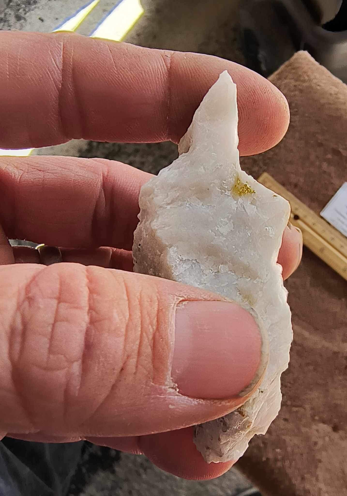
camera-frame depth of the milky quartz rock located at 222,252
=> 13.0 cm
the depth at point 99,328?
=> 11.2 cm
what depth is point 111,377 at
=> 11.3 cm
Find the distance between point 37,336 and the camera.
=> 11.2 cm
